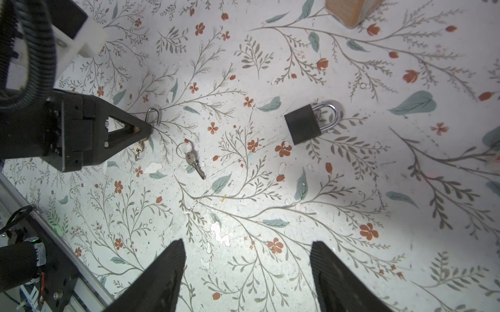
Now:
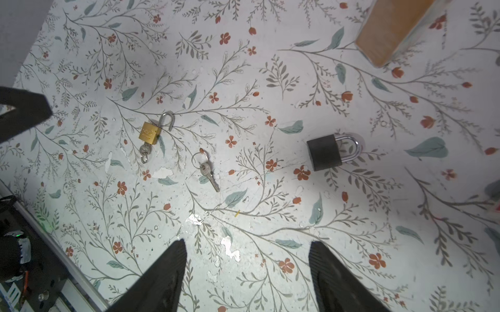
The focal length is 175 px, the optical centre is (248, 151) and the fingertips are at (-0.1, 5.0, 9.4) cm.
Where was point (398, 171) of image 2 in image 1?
[383, 133]
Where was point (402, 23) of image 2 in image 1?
out of view
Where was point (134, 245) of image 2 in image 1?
[132, 240]
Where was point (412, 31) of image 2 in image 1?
out of view
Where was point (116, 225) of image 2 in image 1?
[116, 222]
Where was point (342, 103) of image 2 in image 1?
[317, 71]
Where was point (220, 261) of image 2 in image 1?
[211, 248]
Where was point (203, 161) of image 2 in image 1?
[188, 150]
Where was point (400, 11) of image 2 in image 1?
out of view
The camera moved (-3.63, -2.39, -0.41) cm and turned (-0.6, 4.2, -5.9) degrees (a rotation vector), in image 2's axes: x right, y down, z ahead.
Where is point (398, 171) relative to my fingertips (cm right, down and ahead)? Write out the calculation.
Match in image 1: (383, 133)
Lens distortion: small
With the camera's turn undone = (383, 133) rotated by (0.6, -4.2, 5.9) degrees = (365, 145)
Disparity in x = 365 - 398 = -33 px
Pixels from centre = 365 - 248 = 117 px
Depth = (focal length · move right - pixels from centre · move ahead) / disparity = (175 · (-3.63) - 117 · (-0.41)) / (-33) = (-635.25 - (-47.97)) / (-33) = -587.28 / (-33) = 17.8 cm
Right of the camera = (x - centre x) · depth / focal length = (398 - 248) · 17.8 / 175 = 15.3 cm
Down from the camera = (y - centre y) · depth / focal length = (171 - 151) · 17.8 / 175 = 2.0 cm
From the fingertips = (right, down, depth) - fingertips = (15.3, 2.0, 17.8) - (-0.1, 5.0, 9.4) = (15.4, -3.0, 8.4) cm
Between the fingers? no
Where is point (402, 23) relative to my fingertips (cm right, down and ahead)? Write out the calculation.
Match in image 1: out of view, so can't triangulate
Estimated depth ≈ 13.8 cm
Right of the camera ≈ 12.2 cm
Down from the camera ≈ -9.5 cm
From the fingertips = (right, down, depth) - fingertips = (12.2, -9.5, 13.8) - (-0.1, 5.0, 9.4) = (12.3, -14.5, 4.4) cm
Between the fingers? no
